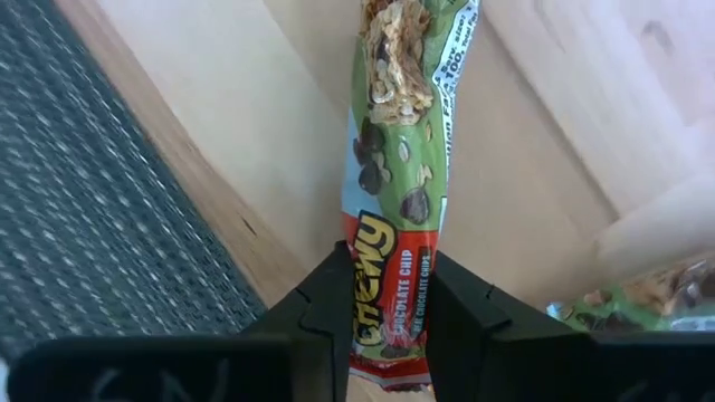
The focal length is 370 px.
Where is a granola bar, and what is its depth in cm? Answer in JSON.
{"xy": [399, 168], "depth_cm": 8.0}
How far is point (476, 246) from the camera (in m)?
0.12
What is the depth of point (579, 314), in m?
0.11
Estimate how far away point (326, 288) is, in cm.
7.5
